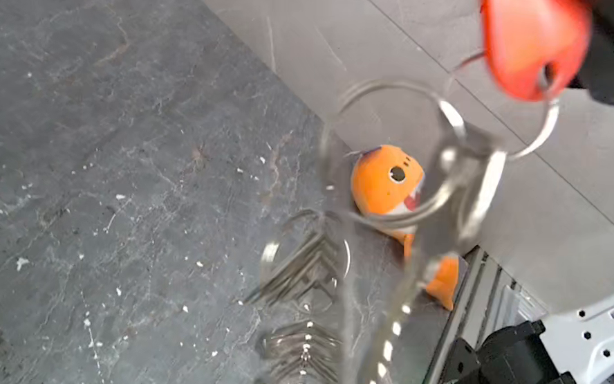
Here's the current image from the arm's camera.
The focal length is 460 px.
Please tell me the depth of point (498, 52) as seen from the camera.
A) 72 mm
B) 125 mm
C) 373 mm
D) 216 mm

A) 72 mm

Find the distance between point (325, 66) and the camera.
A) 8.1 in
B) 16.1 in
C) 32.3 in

C) 32.3 in

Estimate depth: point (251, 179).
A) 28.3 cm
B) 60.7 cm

B) 60.7 cm

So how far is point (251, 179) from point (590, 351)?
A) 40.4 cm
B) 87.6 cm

A) 40.4 cm

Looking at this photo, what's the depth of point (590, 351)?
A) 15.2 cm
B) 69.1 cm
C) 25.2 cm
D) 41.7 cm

D) 41.7 cm

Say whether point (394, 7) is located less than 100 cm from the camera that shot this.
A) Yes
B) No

A) Yes

